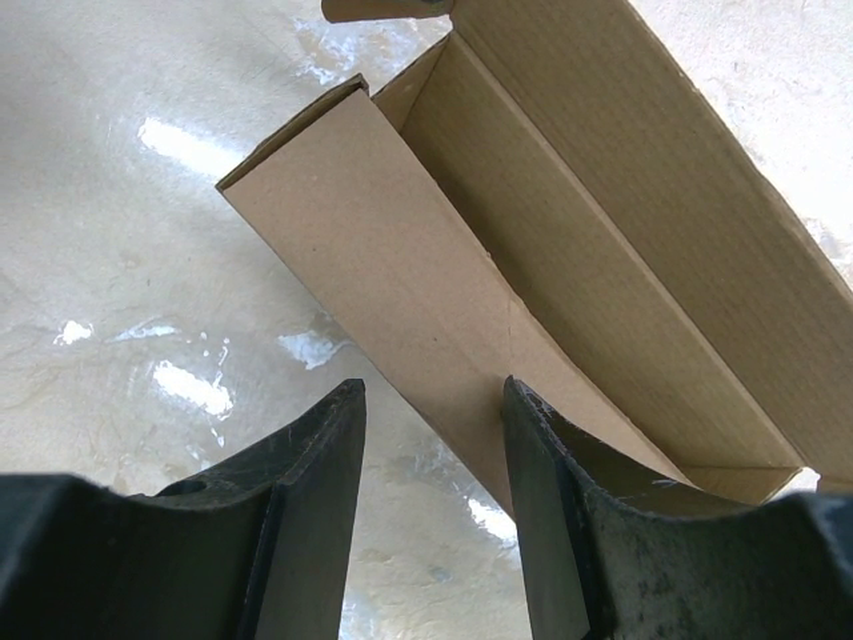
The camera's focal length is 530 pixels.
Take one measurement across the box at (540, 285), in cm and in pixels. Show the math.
Real size ≈ 9.8 cm
Opposite edges: (410, 402), (722, 124)
Size in the image = √((722 - 410)² + (402 - 124)²) = 418 px
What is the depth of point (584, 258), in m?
0.168
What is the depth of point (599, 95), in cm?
12.5
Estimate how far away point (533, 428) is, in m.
0.104
